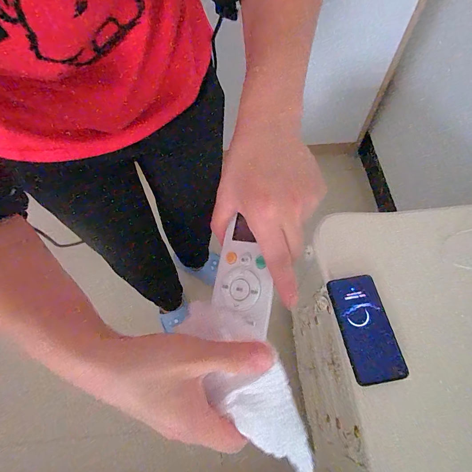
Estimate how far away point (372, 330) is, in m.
0.434
